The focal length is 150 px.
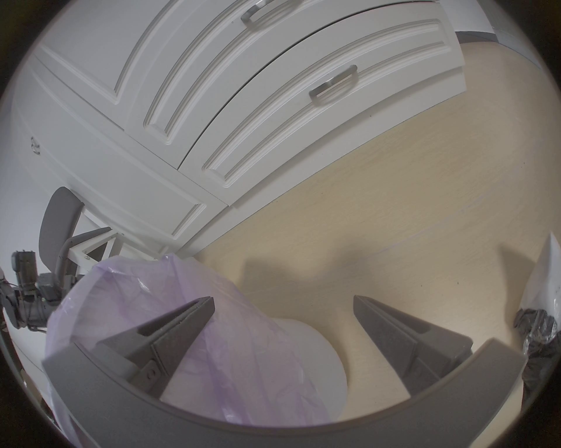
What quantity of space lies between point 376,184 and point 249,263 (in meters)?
0.337

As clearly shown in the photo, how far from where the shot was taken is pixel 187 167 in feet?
1.099

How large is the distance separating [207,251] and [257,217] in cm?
32.1

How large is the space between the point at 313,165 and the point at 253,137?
0.524 ft

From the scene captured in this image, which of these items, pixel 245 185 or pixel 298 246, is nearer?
pixel 298 246

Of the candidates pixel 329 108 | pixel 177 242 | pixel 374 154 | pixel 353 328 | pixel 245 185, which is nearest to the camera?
pixel 353 328

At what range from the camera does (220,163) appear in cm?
33.6

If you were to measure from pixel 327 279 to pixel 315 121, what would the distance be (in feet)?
0.996

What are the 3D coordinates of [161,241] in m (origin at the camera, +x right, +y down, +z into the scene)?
(-0.553, 0.078, 0.591)

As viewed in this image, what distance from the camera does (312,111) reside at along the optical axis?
0.840 feet

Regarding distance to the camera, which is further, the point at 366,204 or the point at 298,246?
the point at 298,246

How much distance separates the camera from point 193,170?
1.123 feet

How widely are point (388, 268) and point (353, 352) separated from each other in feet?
0.400

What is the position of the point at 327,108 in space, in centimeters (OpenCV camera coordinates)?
(9.4, -23.2, 24.9)

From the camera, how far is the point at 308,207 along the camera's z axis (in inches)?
13.40

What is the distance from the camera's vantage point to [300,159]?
346 mm

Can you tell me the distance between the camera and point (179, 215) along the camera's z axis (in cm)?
46.8

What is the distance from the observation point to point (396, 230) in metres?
0.190

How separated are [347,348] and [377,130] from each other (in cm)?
42.8

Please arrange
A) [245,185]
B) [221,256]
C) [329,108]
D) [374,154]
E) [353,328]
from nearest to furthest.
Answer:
[353,328] < [329,108] < [374,154] < [245,185] < [221,256]

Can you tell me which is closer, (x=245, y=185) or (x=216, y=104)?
(x=216, y=104)

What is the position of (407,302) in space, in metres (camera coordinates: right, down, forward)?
(0.155, 0.096, 0.138)

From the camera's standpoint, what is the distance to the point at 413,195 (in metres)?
0.190
